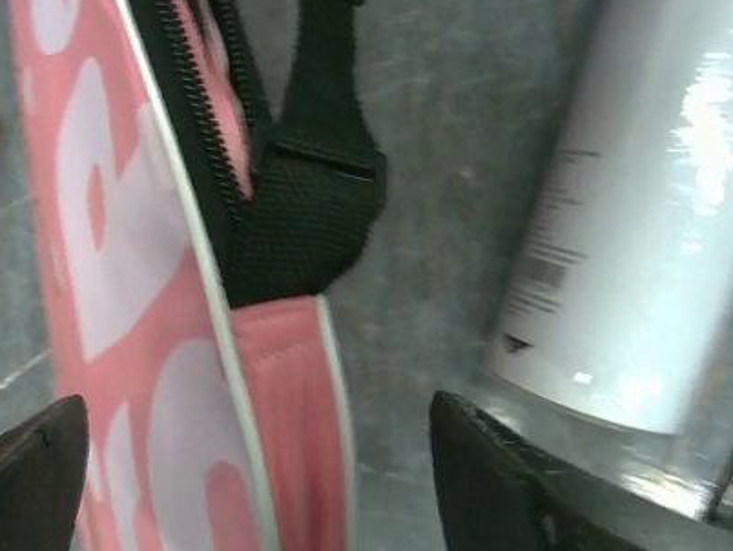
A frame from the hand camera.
The left/right displacement of the bag at (197, 218) relative to the tool tip is 1.1 centimetres left.
The left-right offset of the white tube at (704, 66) with respect to the end effector is 12.3 centimetres right.
Measured along the approach axis, the fingertips are short of the bag at (197, 218) by 2.0 centimetres.
